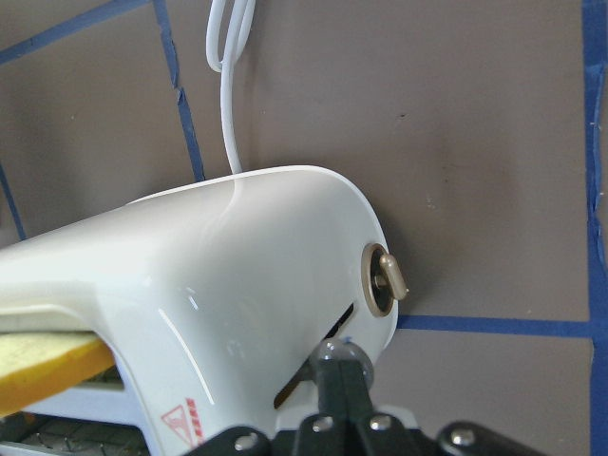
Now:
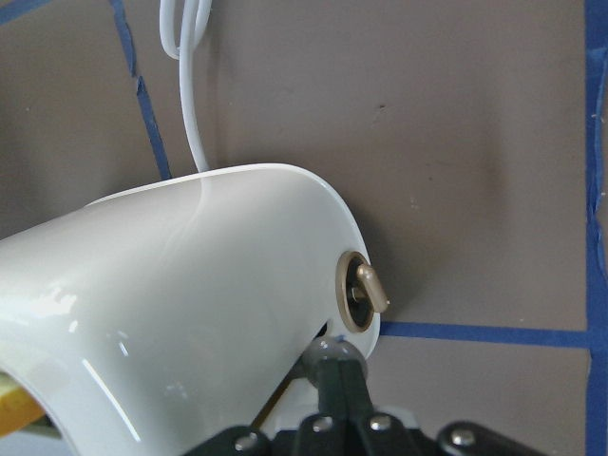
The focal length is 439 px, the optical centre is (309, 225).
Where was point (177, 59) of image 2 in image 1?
[219, 72]
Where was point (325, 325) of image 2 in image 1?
[351, 306]
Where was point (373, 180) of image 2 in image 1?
[393, 182]
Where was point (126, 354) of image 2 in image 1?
[195, 307]
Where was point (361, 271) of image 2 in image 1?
[384, 260]
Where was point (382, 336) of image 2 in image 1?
[398, 329]
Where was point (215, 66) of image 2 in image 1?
[252, 79]
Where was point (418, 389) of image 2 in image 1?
[432, 381]
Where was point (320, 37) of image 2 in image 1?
[348, 54]
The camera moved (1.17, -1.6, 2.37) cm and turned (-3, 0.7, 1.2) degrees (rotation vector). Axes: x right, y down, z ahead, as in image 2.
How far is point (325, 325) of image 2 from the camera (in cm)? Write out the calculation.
Match in image 1: (351, 306)
Lens distortion: small
Without the rotation = (351, 306) rotated by (3, -0.7, -1.2) degrees = (347, 282)
Disparity in y = 282 - 325 = -43 px
Pixels from centre = 282 - 225 = 57 px
Depth = (focal length * move down - pixels from centre * move ahead) / disparity = (439 * (-1.6) - 57 * 2.37) / (-43) = (-702.4 - 135.09) / (-43) = -837.49 / (-43) = 19.5 cm
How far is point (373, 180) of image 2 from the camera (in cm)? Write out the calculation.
Match in image 1: (393, 182)
Lens distortion: small
Without the rotation = (393, 182) rotated by (3, -0.7, -1.2) degrees = (387, 157)
Disparity in y = 157 - 180 = -23 px
Pixels from centre = 157 - 225 = -68 px
Depth = (focal length * move down - pixels from centre * move ahead) / disparity = (439 * (-1.6) - (-68) * 2.37) / (-23) = (-702.4 - (-161.16)) / (-23) = -541.24 / (-23) = 23.5 cm
